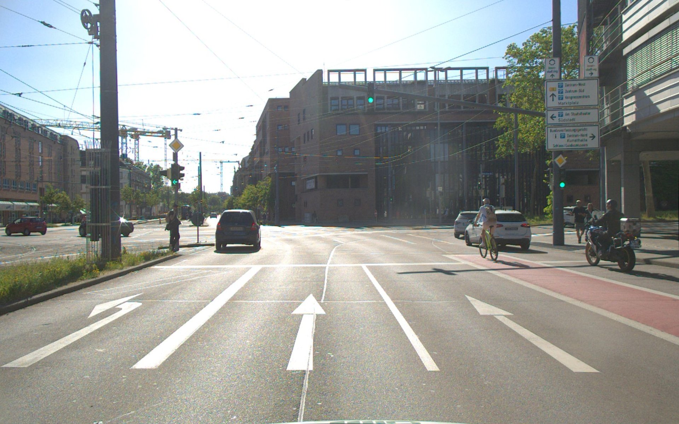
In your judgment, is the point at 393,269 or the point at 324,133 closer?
the point at 393,269

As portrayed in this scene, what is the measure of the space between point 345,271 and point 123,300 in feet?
20.0

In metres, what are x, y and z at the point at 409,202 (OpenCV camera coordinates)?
(8.75, -0.80, 77.20)

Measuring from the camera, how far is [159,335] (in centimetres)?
699

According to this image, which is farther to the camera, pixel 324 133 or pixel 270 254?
pixel 324 133

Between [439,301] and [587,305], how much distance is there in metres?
2.37

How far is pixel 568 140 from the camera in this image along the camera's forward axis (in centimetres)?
2462

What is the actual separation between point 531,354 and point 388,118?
74.0 metres

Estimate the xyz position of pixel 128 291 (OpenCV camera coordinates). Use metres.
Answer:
(-4.08, 1.49, 10.75)

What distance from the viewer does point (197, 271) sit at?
14.3m

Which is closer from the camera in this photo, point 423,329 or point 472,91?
point 423,329

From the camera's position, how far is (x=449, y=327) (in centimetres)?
751

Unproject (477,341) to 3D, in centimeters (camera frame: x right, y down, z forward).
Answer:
(158, 150, 678)

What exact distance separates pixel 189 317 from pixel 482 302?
470cm

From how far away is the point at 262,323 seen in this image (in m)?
7.72

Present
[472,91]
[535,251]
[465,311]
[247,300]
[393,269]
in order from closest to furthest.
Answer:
[465,311] → [247,300] → [393,269] → [535,251] → [472,91]

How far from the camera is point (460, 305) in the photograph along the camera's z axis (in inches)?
363

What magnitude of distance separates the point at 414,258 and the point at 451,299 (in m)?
8.10

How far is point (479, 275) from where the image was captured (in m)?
13.4

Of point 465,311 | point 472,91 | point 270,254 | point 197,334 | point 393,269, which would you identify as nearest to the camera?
point 197,334

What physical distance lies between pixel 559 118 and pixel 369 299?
18046 millimetres

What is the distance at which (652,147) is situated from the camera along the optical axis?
89.0 feet

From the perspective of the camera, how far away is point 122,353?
5988mm
